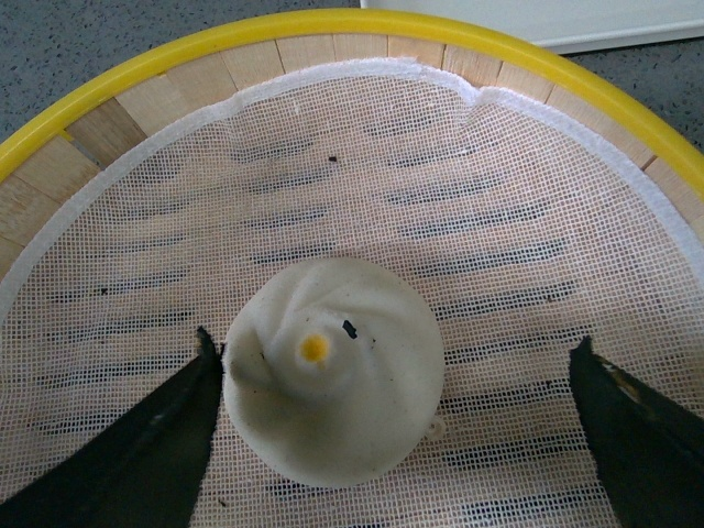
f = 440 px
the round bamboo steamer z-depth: 128 mm
